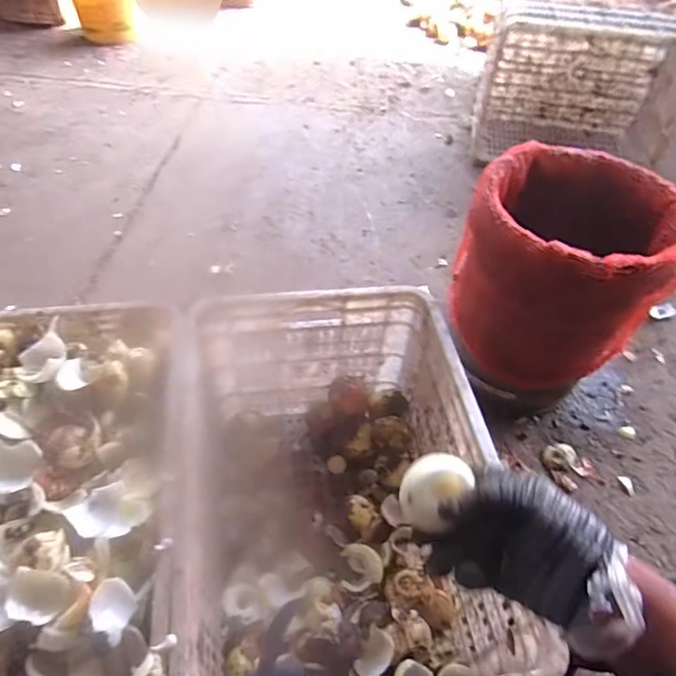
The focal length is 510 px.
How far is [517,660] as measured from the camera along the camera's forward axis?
493mm

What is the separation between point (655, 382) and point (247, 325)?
817 mm

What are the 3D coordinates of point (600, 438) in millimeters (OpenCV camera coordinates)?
(482, 191, 930)

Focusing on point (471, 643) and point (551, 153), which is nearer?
point (471, 643)

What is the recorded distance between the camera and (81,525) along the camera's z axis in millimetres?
492

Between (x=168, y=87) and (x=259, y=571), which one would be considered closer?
(x=259, y=571)

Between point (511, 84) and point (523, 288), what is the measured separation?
114.3 cm

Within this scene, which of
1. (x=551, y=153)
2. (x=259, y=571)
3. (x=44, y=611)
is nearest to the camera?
(x=44, y=611)

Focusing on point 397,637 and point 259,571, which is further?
point 259,571

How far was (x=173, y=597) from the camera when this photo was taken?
0.44 metres

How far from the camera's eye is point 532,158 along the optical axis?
870 millimetres

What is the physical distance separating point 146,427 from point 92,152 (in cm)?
123.8

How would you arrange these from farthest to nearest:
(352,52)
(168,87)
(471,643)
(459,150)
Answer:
(352,52)
(168,87)
(459,150)
(471,643)

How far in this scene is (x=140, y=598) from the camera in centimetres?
45.2

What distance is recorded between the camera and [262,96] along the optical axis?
1828 millimetres

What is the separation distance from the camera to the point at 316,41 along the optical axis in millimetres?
2256

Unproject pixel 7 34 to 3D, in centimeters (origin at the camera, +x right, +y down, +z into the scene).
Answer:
(-136.7, -122.4, 222.8)

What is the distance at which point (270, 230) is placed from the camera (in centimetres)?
129.6

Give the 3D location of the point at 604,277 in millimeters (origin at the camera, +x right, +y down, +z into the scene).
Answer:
(341, -71, 676)

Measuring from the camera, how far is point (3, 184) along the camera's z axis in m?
1.46

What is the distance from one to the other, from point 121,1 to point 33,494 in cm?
231.6

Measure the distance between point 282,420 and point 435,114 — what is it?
129.4 centimetres

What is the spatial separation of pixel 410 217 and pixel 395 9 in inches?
59.24
